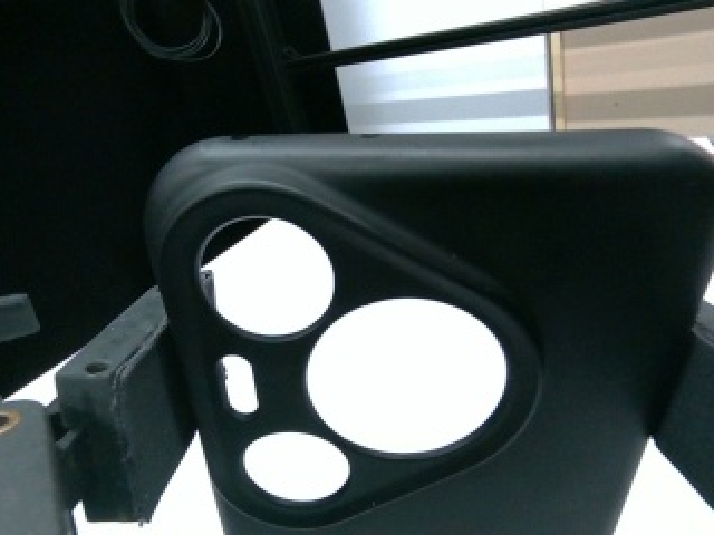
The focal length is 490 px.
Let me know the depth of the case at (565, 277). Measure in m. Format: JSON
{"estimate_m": 0.068}
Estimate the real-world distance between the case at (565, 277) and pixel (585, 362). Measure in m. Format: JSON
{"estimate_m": 0.015}
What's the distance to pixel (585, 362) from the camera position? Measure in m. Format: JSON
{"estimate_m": 0.073}
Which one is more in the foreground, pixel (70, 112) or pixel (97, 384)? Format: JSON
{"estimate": "pixel (97, 384)"}
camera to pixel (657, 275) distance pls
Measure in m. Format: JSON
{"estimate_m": 0.067}
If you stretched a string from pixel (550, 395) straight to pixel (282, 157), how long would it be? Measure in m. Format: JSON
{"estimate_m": 0.054}
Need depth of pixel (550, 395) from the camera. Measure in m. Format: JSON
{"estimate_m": 0.075}
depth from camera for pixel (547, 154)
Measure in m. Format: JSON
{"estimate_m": 0.063}
